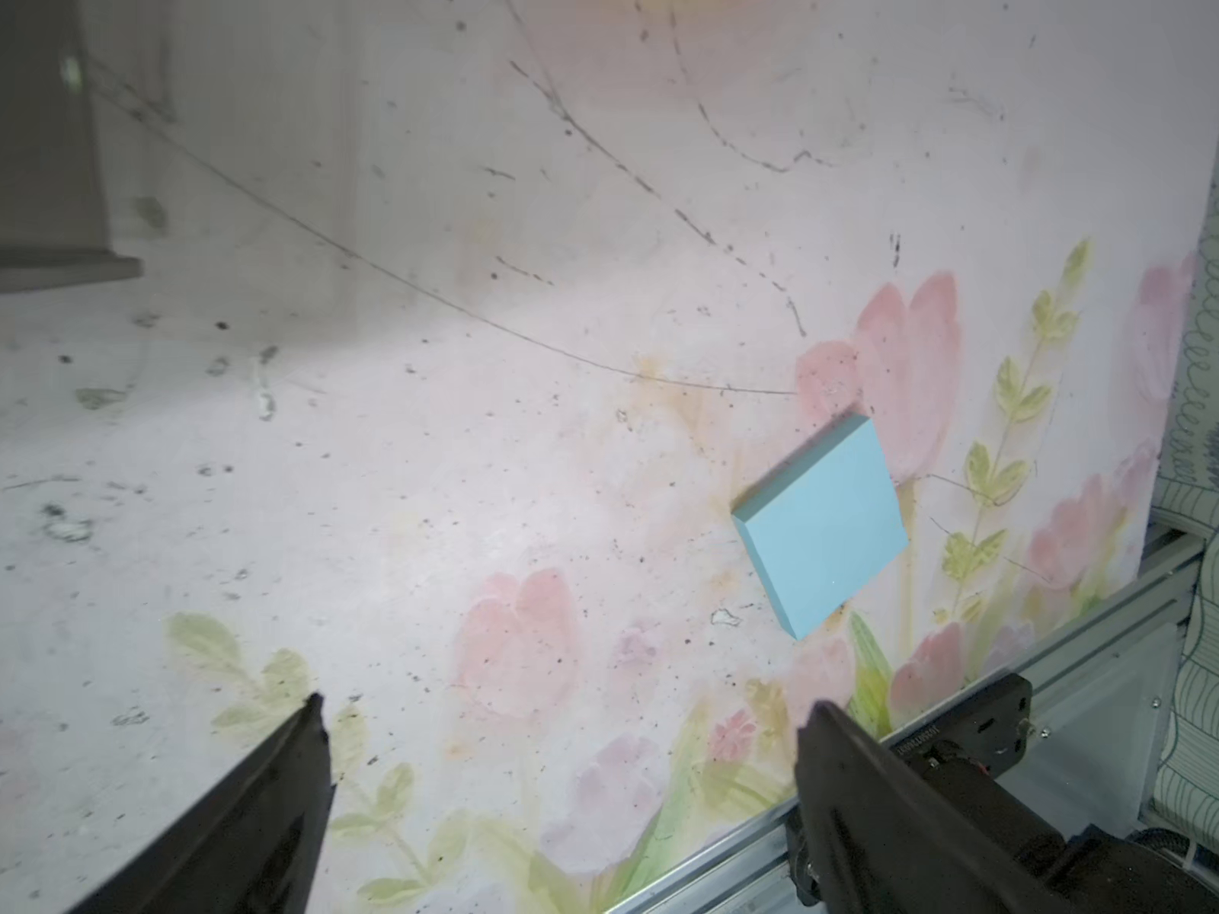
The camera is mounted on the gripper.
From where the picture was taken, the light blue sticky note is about 24.3 centimeters away.
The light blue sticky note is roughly 7.9 centimeters across.
